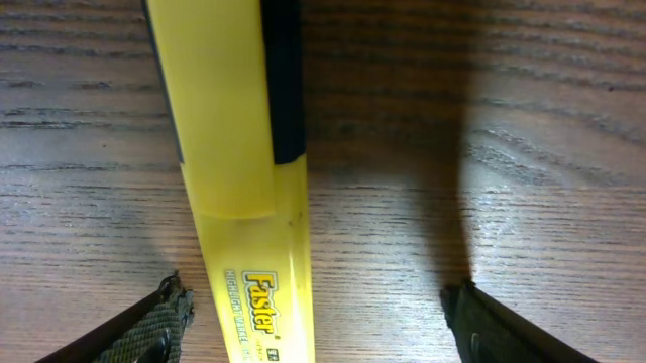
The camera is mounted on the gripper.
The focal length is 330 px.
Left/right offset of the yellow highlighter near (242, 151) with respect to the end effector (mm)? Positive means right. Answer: -13
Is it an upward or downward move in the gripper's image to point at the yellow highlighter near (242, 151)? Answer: up
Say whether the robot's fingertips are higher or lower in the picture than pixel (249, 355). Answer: higher
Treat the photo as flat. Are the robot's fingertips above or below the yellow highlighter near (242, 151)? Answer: below
